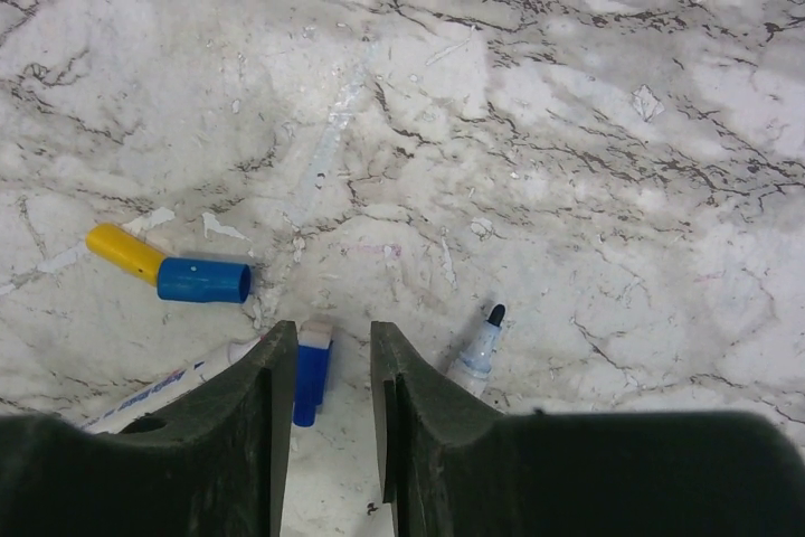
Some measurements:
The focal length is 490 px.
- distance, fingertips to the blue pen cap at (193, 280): 5.9 cm.
